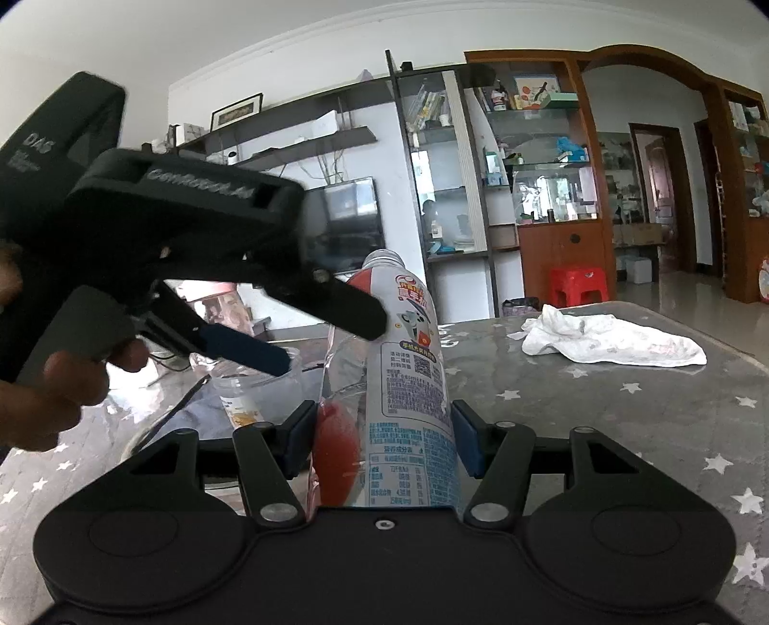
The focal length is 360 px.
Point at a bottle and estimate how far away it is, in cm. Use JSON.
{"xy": [385, 450], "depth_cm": 9.8}
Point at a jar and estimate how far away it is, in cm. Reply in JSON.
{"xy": [252, 395], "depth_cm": 28.4}
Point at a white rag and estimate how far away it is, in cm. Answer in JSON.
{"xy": [591, 337], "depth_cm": 40.3}
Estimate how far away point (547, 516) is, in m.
0.052
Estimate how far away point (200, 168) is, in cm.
9.0
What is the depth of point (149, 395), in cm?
48.9
